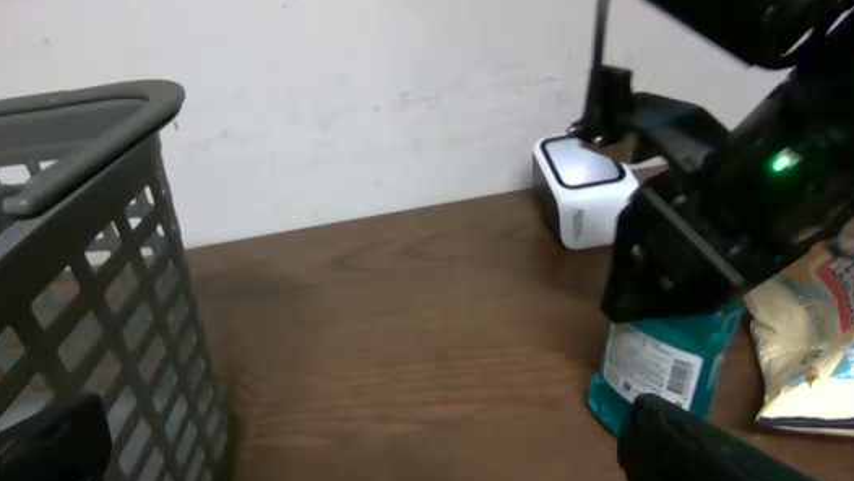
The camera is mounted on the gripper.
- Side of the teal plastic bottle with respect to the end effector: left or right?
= right
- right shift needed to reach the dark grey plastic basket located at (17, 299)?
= no
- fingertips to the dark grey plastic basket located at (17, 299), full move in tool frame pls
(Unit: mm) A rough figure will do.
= left: 117; down: 26; forward: 80
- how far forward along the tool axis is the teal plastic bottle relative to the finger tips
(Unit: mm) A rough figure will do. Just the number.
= 173
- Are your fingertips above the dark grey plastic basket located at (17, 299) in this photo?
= no
